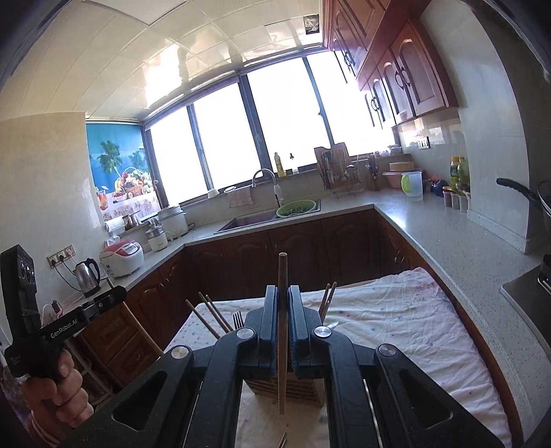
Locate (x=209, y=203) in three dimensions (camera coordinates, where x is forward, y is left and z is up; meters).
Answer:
(2.038, 0.701, 0.332)

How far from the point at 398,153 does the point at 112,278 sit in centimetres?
248.2

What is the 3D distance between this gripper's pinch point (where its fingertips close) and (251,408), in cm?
33.6

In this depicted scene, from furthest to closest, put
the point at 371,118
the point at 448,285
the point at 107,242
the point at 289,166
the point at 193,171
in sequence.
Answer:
the point at 193,171 → the point at 289,166 → the point at 371,118 → the point at 107,242 → the point at 448,285

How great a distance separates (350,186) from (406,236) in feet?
3.095

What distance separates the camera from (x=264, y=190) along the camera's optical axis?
1.854 meters

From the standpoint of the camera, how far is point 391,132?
1.616 meters

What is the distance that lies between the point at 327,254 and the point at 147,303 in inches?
48.10

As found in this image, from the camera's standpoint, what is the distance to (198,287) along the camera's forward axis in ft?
5.403

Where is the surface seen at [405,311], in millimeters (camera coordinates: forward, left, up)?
(425, -305, -180)

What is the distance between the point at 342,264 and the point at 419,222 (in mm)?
700

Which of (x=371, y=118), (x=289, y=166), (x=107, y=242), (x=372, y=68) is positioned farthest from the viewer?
(x=289, y=166)

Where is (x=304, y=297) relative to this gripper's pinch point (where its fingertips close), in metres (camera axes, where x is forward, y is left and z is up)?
(0.477, -0.073, -0.142)

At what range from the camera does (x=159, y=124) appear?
6.533ft

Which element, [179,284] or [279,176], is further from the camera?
[279,176]

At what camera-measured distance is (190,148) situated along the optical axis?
2047 mm

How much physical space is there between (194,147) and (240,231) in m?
1.279

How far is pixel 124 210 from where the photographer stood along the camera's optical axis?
1.678 metres

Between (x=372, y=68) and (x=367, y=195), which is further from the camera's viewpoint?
(x=367, y=195)

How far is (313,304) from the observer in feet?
1.856

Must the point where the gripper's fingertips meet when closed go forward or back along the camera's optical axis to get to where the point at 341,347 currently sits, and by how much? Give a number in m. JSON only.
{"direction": "back", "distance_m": 0.063}

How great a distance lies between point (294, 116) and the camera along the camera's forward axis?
5.850ft

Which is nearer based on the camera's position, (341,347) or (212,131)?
(341,347)

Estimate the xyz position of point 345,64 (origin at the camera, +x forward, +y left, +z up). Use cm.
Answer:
(122.9, -53.4, 138.1)

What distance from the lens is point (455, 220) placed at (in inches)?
25.68

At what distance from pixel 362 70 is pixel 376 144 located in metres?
0.787

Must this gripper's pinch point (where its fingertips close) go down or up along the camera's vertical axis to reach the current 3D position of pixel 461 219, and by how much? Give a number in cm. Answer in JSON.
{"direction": "up", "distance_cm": 10.9}
